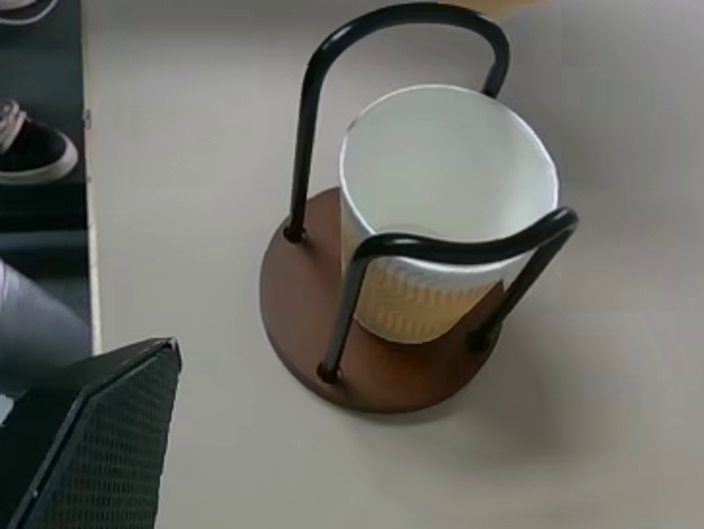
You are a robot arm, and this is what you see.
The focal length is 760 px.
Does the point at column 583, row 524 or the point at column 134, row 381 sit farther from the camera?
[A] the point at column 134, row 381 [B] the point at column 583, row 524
[B] the point at column 583, row 524
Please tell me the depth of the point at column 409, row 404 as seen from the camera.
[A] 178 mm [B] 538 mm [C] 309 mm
[C] 309 mm
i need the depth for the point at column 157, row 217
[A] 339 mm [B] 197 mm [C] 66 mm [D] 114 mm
[A] 339 mm
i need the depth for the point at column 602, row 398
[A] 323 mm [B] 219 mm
[A] 323 mm
